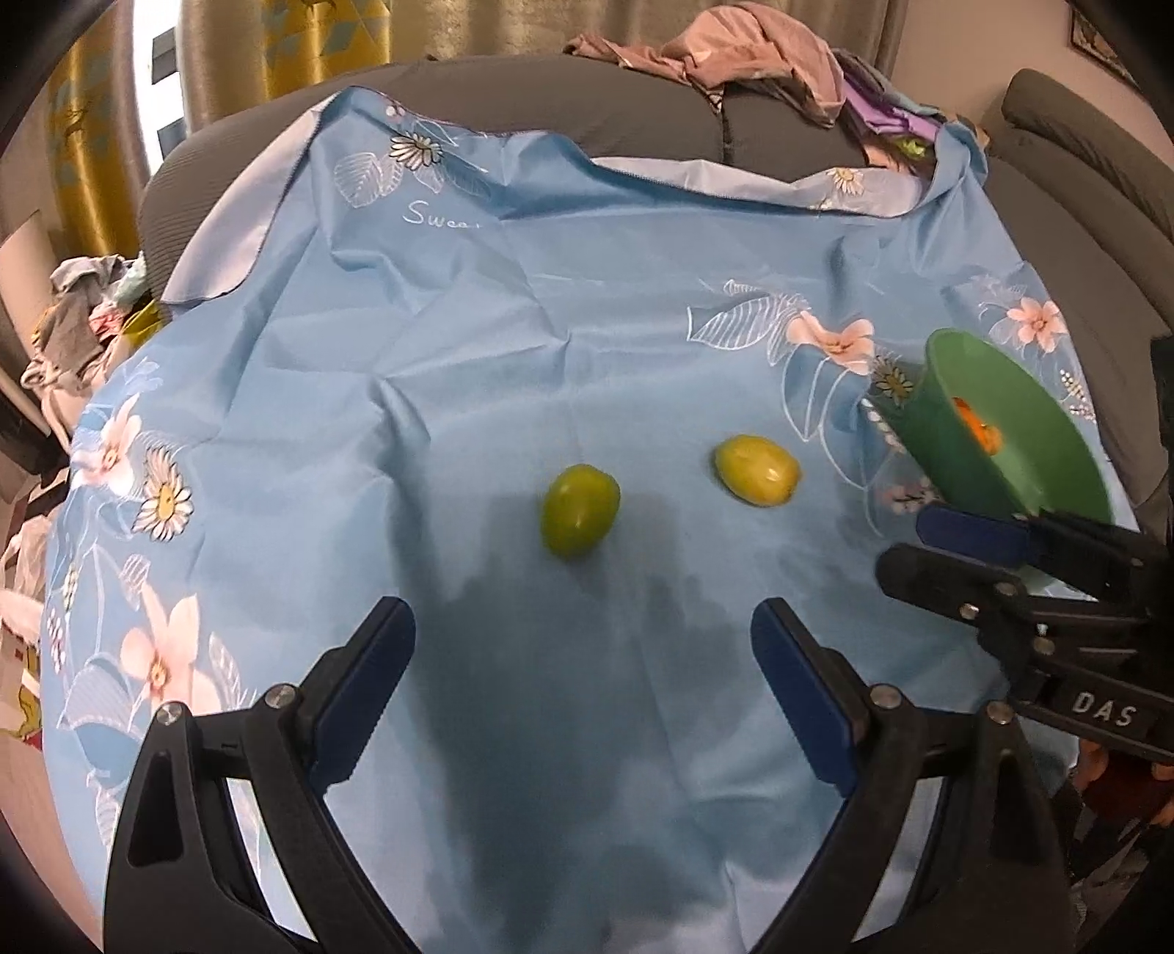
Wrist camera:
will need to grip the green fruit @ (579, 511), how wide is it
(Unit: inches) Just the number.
1.2
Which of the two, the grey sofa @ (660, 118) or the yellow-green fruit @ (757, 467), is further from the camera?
grey sofa
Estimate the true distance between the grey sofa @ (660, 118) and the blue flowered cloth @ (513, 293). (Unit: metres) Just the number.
0.373
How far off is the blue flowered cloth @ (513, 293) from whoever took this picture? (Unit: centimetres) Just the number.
28.2
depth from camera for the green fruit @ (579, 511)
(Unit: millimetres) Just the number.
189
